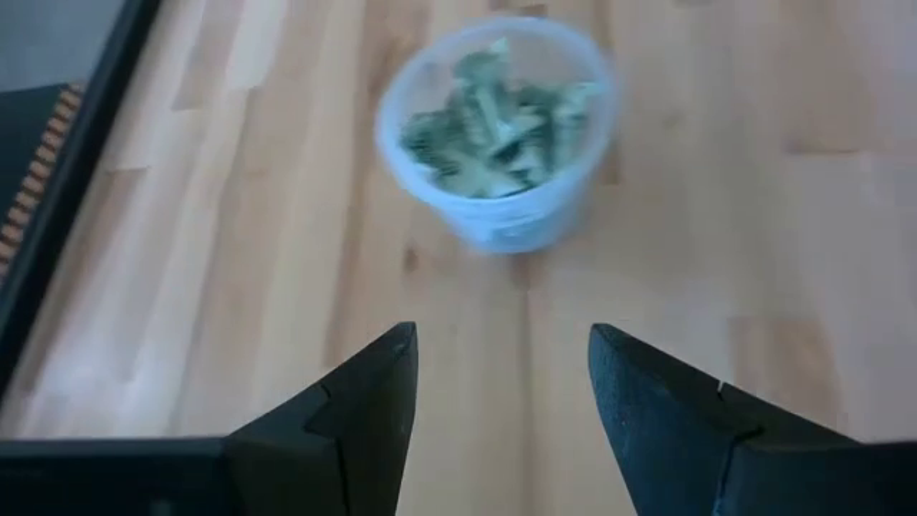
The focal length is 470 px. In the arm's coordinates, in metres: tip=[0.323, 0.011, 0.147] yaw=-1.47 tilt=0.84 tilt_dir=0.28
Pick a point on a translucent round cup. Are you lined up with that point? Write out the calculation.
Translucent round cup: pixel (517, 222)
Where the gripper would land if it went straight down: (538, 425)
Offset right in the image ≈ 0.001 m
Offset up in the image ≈ 0.077 m
Image right, in the arm's axes = (cos(yaw), sin(yaw)) = (cos(-1.47), sin(-1.47)) = (0.101, -0.995)
Image up, in the arm's axes = (-sin(yaw), cos(yaw)) = (0.995, 0.101)
Move = offset right · image right + offset up · image up = 0.001 · (0.101, -0.995) + 0.077 · (0.995, 0.101) = (0.077, 0.007) m
Goal = tip + move = (0.323, 0.011) + (0.077, 0.007) = (0.400, 0.018) m
Length of the move = √(0.077² + 0.007²) = 0.077 m
Lined up (within 0.02 m)? 0.077 ≥ 0.02, so no
